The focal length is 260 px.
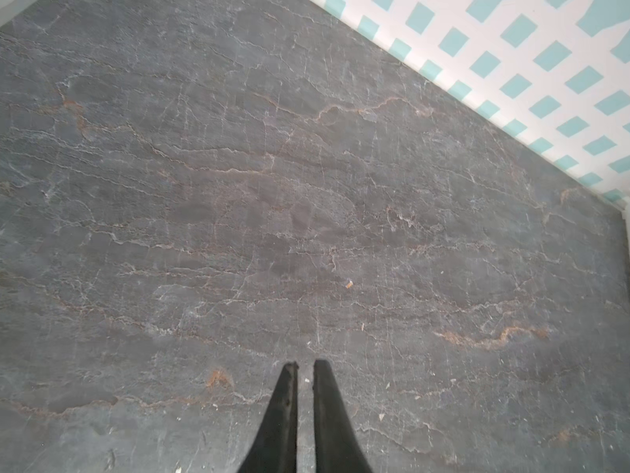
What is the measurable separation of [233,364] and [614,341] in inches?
19.75

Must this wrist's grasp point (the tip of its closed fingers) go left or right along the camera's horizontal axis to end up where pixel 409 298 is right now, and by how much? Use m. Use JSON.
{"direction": "right", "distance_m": 0.104}

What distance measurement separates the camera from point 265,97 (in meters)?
0.299

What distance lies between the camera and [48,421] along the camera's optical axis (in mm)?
171

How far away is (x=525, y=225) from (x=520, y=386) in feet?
0.660

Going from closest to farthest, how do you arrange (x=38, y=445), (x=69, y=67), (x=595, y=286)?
(x=38, y=445) → (x=69, y=67) → (x=595, y=286)

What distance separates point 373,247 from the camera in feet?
0.956

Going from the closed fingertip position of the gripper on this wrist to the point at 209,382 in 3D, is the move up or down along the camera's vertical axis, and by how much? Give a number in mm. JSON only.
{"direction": "down", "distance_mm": 59}

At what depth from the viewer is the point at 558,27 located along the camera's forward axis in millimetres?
345

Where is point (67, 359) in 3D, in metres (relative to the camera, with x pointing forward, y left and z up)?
(0.182, 0.175, -0.081)

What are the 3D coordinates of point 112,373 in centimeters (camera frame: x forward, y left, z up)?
(18.8, 14.7, -9.3)

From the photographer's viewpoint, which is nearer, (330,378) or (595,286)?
(330,378)

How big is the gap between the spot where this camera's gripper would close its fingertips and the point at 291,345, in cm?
14.6

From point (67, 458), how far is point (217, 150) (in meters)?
0.243

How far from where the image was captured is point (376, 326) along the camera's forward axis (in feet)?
0.877

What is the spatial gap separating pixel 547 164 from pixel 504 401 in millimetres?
364

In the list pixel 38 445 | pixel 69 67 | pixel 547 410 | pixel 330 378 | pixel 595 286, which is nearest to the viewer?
pixel 330 378

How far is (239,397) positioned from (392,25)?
0.493m

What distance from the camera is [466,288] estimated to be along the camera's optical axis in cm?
31.8

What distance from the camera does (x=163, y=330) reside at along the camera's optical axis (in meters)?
0.206

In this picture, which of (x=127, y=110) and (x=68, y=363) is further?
(x=127, y=110)

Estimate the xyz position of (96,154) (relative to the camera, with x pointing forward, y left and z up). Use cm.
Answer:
(22.3, 19.2, 6.7)

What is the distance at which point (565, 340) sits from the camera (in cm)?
34.8

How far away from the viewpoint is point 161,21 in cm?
28.1

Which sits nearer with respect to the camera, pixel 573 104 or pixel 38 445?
pixel 38 445

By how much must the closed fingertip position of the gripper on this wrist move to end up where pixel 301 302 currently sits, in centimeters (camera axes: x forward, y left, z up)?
(15.2, 1.0, -0.9)

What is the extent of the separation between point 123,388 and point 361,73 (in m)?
0.412
